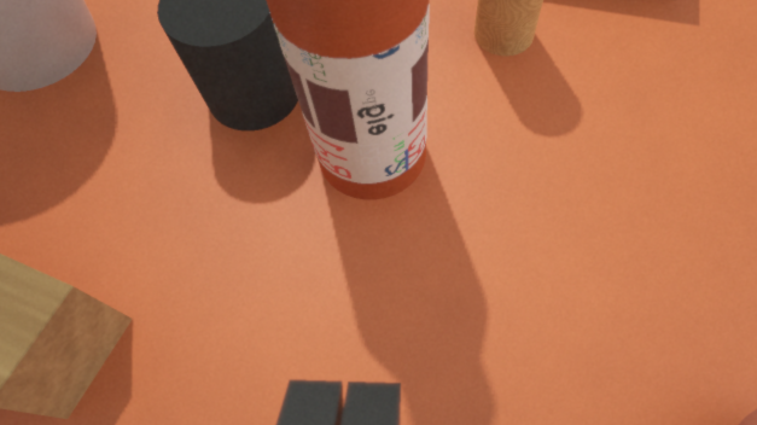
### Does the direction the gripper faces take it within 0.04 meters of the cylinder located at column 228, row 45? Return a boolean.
False

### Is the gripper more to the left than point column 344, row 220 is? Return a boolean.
False

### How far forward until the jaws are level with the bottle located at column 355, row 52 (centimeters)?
9.7 centimeters from the fingertips.

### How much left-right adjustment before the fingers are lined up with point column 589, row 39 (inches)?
Something like 3.9 inches right.

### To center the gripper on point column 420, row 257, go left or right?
I'm going with right.

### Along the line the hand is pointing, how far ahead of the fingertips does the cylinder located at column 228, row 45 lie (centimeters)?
That'd be 15.0 centimeters.

